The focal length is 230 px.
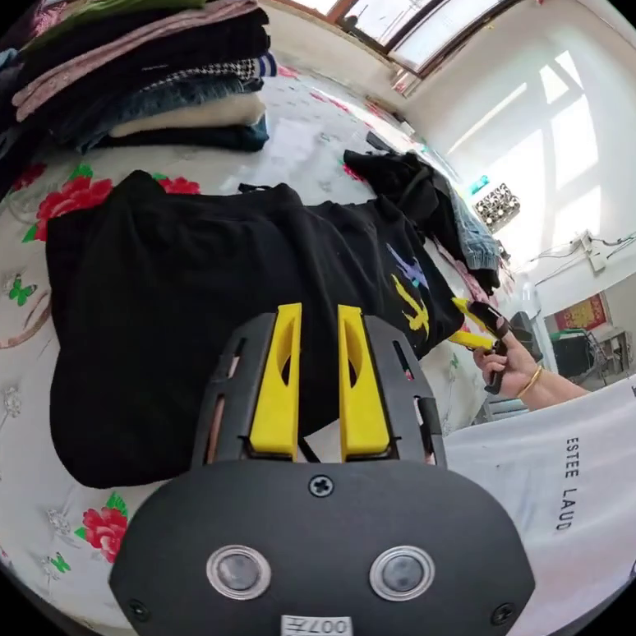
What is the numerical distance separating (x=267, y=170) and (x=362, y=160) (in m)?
0.349

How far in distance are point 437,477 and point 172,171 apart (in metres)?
0.517

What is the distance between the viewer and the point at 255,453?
63 millimetres

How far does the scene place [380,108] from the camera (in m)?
1.600

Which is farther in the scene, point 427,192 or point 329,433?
point 427,192

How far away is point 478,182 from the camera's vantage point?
55.17 inches

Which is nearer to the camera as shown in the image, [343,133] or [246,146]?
[246,146]

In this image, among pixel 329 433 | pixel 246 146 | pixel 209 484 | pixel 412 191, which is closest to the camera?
pixel 209 484

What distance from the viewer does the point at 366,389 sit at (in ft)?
0.258

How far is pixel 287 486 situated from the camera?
0.047 metres

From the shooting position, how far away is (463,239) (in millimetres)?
700

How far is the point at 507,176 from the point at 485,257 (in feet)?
4.559

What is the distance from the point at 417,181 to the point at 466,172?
1.632 m

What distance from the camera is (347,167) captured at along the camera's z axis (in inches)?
24.91

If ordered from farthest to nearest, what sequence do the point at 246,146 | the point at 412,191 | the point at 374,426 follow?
1. the point at 412,191
2. the point at 246,146
3. the point at 374,426

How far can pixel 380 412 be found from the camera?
7.1cm

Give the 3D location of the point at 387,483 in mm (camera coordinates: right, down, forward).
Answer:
(17, 41, 47)

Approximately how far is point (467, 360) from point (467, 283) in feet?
1.129

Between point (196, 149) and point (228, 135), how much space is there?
7.4 centimetres

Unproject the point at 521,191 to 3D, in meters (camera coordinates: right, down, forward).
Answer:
(1.638, -1.006, 1.224)

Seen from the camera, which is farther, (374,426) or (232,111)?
(232,111)

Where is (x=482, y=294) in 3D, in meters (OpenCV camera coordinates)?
(0.634, -0.085, 0.748)

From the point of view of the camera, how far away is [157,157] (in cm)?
31.8
